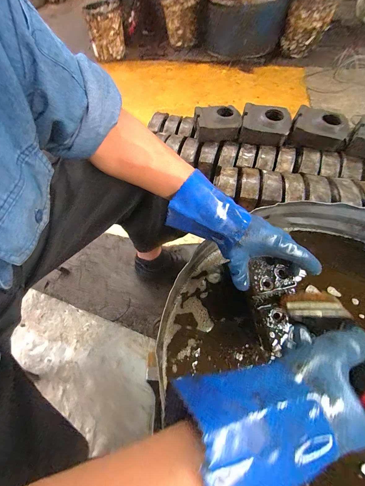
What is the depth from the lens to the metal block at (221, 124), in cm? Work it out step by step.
Edges: (195, 123), (241, 123)
Physical span across the view ~ 20.2 cm
Span in pixels = 241 - 195 = 46 px
Focal length ~ 230 px
Distance from the camera = focal length * physical span / span in pixels = 230 * 20.2 / 46 = 101.0 cm
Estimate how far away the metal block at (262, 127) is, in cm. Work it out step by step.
Edges: (242, 119), (290, 126)
Physical span across the view ~ 20.4 cm
Span in pixels = sqrt((290 - 242)**2 + (126 - 119)**2) = 49 px
Distance from the camera = focal length * physical span / span in pixels = 230 * 20.4 / 49 = 95.8 cm
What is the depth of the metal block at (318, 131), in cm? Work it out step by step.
Edges: (291, 124), (348, 135)
Physical span across the view ~ 22.6 cm
Span in pixels = sqrt((348 - 291)**2 + (135 - 124)**2) = 58 px
Distance from the camera = focal length * physical span / span in pixels = 230 * 22.6 / 58 = 89.6 cm
